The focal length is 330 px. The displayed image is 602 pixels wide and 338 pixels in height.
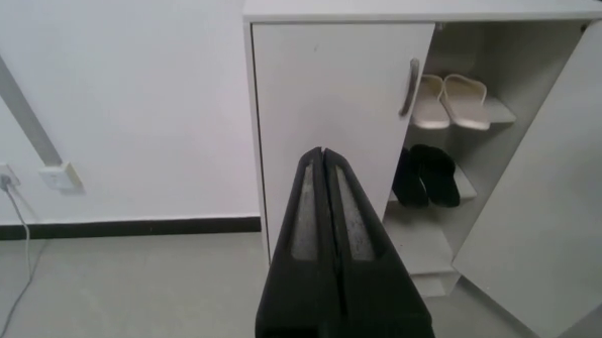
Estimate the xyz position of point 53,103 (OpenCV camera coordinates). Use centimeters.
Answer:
(-55.8, -14.8, 73.2)

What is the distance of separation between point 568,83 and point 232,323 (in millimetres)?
855

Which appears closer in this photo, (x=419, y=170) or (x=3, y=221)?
(x=419, y=170)

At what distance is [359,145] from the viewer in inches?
21.16

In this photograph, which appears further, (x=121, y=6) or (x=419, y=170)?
(x=419, y=170)

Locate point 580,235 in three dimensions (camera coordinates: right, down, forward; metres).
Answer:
(0.471, 0.113, 0.562)

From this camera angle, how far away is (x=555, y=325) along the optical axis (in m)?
0.660

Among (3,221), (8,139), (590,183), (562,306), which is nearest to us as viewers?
(590,183)

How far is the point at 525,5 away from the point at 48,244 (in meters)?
1.289

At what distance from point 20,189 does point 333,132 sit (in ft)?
2.969

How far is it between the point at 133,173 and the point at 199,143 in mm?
211

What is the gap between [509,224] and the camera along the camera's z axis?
658 mm

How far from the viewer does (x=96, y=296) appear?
0.892 meters

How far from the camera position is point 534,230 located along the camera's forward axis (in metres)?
0.623

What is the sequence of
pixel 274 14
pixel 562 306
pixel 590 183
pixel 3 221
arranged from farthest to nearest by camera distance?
pixel 3 221 → pixel 562 306 → pixel 590 183 → pixel 274 14

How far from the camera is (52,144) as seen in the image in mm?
800

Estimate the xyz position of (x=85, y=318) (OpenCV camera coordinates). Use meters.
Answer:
(-0.568, 0.394, 0.851)

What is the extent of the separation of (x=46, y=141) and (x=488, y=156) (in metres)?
1.015

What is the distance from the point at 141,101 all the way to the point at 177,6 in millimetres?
232

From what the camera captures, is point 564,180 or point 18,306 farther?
point 18,306

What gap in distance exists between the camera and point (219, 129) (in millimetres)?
805

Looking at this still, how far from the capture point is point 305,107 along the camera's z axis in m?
0.479

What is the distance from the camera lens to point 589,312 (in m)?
0.595
